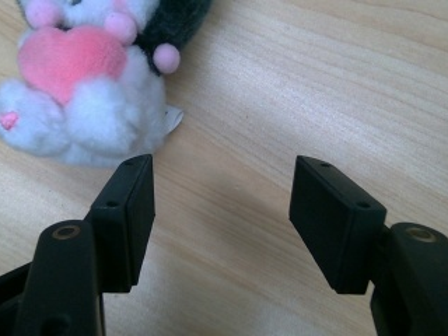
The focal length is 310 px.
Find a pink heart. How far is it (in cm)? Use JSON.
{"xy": [63, 58], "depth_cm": 8.7}
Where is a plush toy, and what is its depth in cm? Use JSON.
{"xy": [84, 115], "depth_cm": 8.5}
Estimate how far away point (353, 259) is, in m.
0.075
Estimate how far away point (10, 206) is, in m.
0.136
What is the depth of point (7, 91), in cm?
9.0
